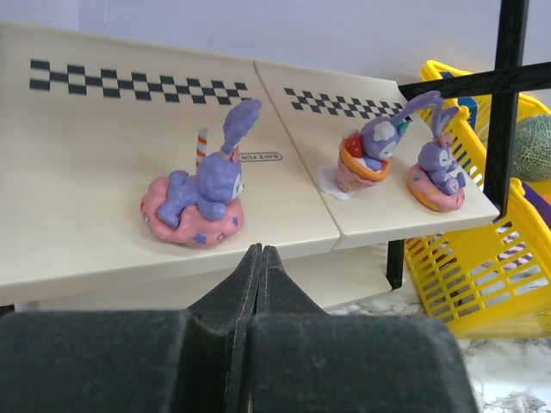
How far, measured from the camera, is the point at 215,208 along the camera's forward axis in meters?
0.190

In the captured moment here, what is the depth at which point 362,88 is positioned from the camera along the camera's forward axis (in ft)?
1.458

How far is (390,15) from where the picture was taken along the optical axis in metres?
0.562

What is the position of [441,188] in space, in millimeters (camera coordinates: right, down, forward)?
(157, -21, 321)

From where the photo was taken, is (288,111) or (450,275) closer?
(288,111)

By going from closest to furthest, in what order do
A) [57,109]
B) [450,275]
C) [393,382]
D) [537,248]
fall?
1. [393,382]
2. [57,109]
3. [537,248]
4. [450,275]

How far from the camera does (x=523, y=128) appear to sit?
1.925 ft

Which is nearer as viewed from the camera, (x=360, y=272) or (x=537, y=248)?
(x=537, y=248)

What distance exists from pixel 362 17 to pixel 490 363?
24.09 inches

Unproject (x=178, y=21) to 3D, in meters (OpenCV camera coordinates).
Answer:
(-0.168, -0.322, 0.567)

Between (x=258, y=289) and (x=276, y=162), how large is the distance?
0.208 m

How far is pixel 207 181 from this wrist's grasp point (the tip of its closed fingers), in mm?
61

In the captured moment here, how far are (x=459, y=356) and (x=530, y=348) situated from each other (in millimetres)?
750

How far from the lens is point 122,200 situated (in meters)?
0.214

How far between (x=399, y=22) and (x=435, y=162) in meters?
0.382

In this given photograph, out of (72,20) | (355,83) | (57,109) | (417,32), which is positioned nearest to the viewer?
(57,109)

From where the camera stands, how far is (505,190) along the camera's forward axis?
39.2 cm

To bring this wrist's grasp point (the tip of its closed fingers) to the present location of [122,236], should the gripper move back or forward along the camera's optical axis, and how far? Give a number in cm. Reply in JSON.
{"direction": "forward", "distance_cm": 5.0}

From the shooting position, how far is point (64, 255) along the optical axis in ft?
0.588

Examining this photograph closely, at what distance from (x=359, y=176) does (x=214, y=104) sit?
0.491ft

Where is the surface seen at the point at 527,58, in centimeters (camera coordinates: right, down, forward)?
(46.6, -28.3, 62.2)

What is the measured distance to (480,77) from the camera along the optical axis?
404mm

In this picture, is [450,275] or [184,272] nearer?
[184,272]

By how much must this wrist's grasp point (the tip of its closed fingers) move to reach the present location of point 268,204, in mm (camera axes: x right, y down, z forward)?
(-1, -24, 108)

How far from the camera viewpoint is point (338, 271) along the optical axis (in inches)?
20.09

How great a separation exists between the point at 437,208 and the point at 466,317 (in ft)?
0.782

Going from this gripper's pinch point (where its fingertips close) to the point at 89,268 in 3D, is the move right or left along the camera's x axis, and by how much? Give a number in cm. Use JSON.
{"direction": "left", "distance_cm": 9.5}
